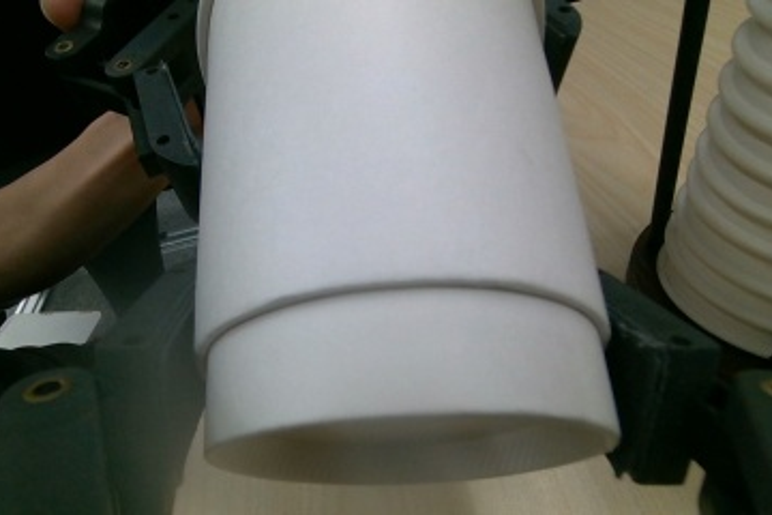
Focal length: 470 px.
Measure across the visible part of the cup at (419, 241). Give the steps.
Physical size ≈ 5.7 cm
Opposite edges: (200, 241), (588, 241)
Size in the image = 588 - 200 = 388 px
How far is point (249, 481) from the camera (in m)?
0.176
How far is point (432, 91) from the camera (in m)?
0.062
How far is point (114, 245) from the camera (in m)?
0.420
